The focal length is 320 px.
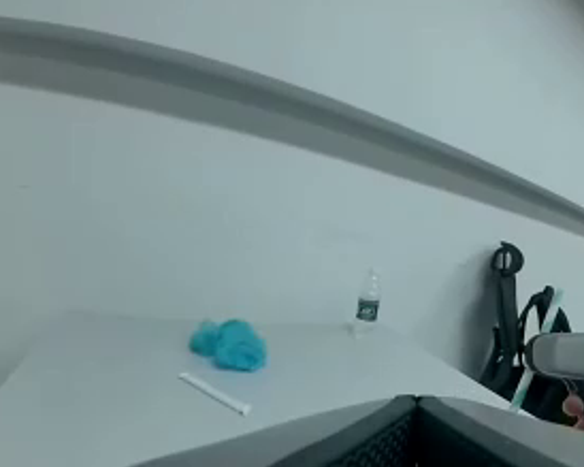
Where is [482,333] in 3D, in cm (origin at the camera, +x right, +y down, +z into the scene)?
(99.1, 55.1, 146.1)

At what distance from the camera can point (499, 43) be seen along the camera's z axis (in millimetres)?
1158

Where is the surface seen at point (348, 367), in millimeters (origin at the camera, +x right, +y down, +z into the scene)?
(125, 332, 755)

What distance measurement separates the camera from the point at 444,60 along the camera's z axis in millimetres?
1091

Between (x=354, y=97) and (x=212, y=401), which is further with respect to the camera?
(x=354, y=97)

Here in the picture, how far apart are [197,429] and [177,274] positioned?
63.5 centimetres

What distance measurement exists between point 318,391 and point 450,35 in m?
1.353

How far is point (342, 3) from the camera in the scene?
96.7 centimetres

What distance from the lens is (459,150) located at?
3.796 feet

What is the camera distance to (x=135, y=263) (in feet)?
3.380

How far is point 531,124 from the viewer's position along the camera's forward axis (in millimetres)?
1253

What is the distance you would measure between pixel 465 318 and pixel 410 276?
1.489ft

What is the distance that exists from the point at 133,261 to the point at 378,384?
806 mm

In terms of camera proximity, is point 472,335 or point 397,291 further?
point 472,335

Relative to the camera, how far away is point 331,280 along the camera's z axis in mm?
1201

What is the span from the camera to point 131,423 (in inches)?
18.82

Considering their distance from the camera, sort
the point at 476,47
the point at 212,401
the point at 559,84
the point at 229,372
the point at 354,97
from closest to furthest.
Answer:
1. the point at 212,401
2. the point at 229,372
3. the point at 354,97
4. the point at 476,47
5. the point at 559,84

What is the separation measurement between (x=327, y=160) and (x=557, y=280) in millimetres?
1760

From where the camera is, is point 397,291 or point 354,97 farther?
point 397,291

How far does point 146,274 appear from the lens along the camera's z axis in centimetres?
104.0

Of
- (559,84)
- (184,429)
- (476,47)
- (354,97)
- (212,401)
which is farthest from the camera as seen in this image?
(559,84)

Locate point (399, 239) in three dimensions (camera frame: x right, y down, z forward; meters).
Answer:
(0.431, 0.024, 1.263)

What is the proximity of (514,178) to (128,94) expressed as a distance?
1593 millimetres
